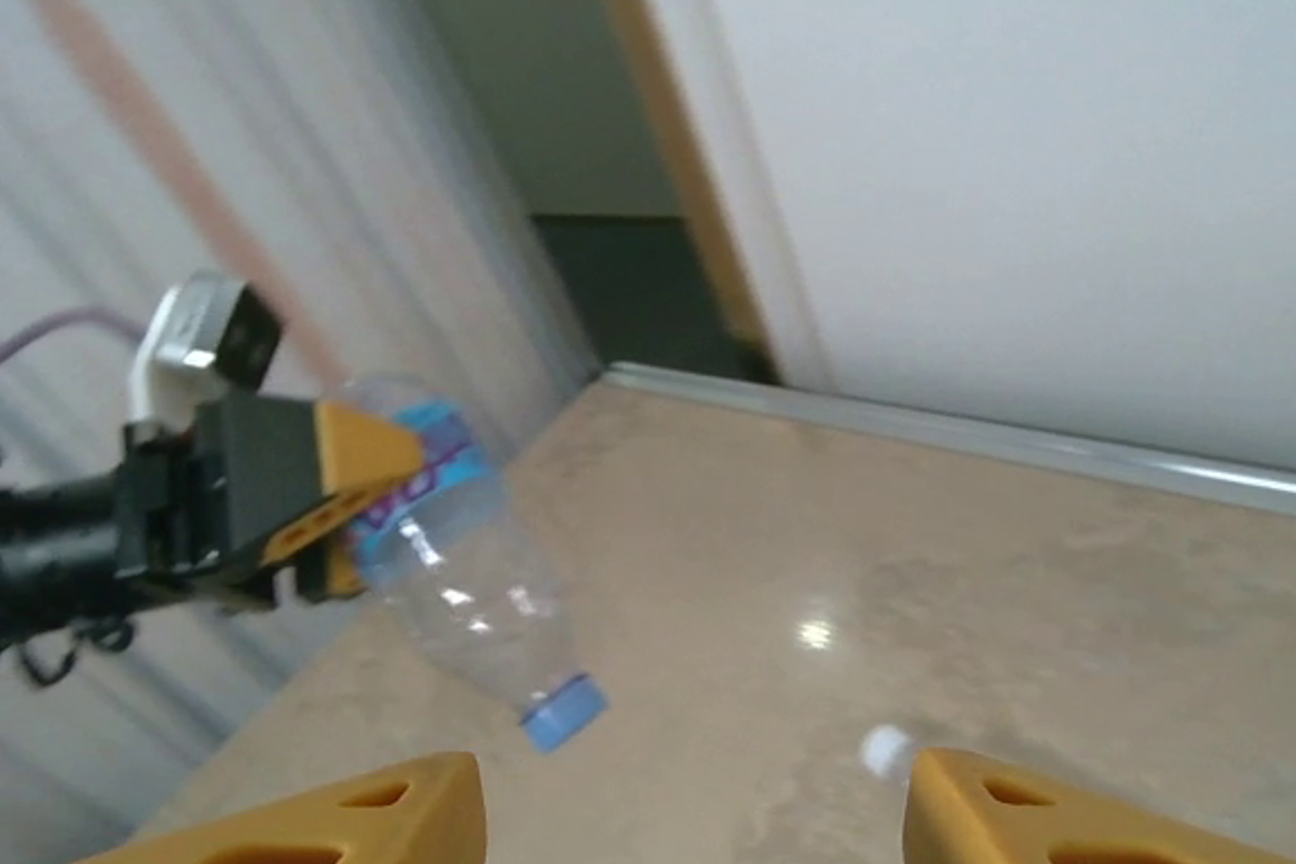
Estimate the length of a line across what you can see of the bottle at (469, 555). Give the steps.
True span ≈ 5.9 cm
Edges: (385, 604), (522, 526)
Span in pixels = √((522 - 385)² + (604 - 526)²) = 158 px
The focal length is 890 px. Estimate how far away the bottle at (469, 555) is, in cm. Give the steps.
Depth = focal length · true span / span in pixels = 890 · 5.9 / 158 = 33.2 cm
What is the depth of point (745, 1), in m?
0.69
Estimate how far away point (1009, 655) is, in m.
0.58
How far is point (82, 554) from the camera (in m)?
0.32
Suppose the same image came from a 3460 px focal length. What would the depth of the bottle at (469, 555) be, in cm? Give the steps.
Depth = focal length · true span / span in pixels = 3460 · 5.9 / 158 = 129.2 cm
